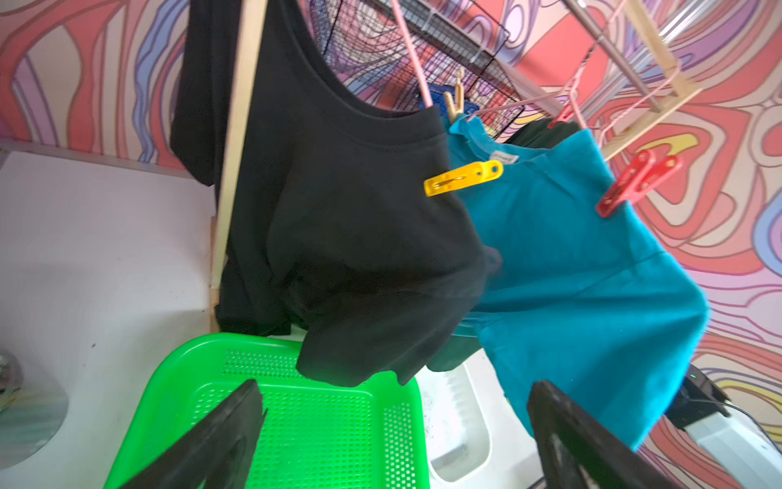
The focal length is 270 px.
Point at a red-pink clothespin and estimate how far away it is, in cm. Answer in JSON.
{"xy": [635, 182], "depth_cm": 19.2}
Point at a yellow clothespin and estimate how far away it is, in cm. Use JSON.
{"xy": [463, 177], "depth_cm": 18.7}
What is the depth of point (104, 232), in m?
0.45
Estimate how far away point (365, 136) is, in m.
0.23
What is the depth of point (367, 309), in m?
0.25
